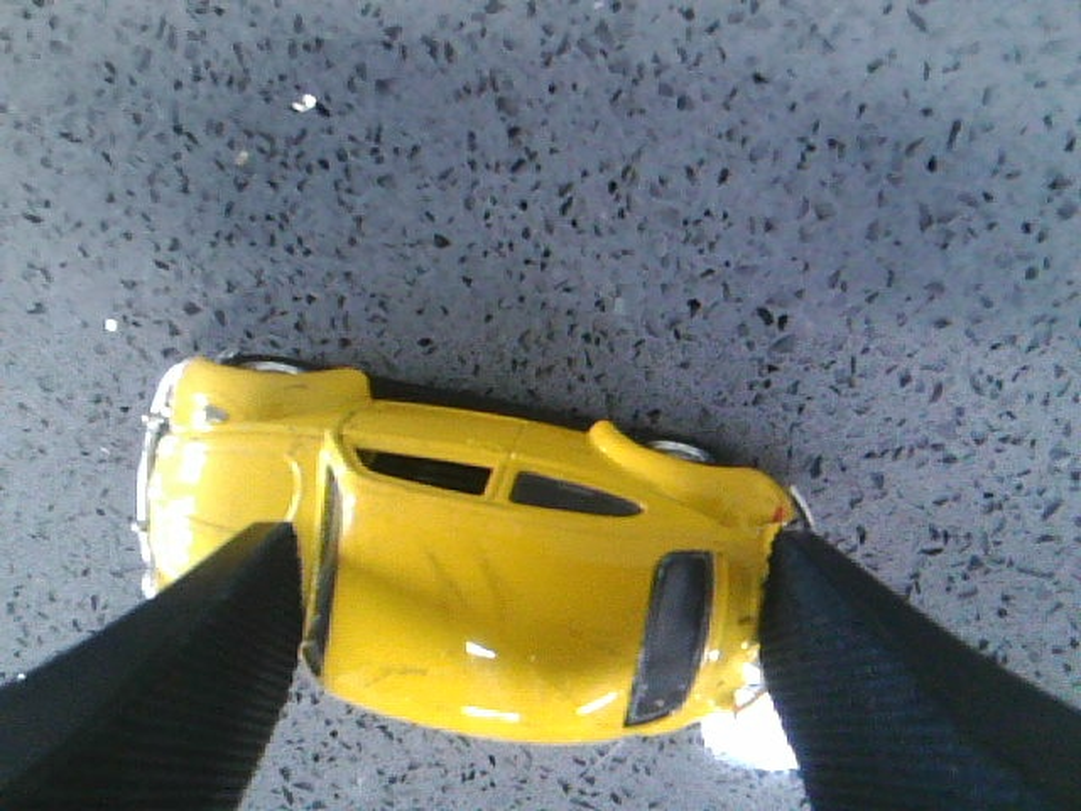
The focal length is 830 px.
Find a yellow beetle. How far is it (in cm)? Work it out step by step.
Location: (519, 578)
Endpoints: (418, 721), (481, 413)
Size in pixels = √((481 − 418)² + (721 − 413)²) = 314 px
Physical size ≈ 4.3 cm
Distance = focal length × physical size / size in pixels = 830 × 4.3 / 314 = 11.4 cm
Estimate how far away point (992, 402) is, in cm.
13.9
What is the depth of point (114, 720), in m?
0.068
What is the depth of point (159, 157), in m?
0.147
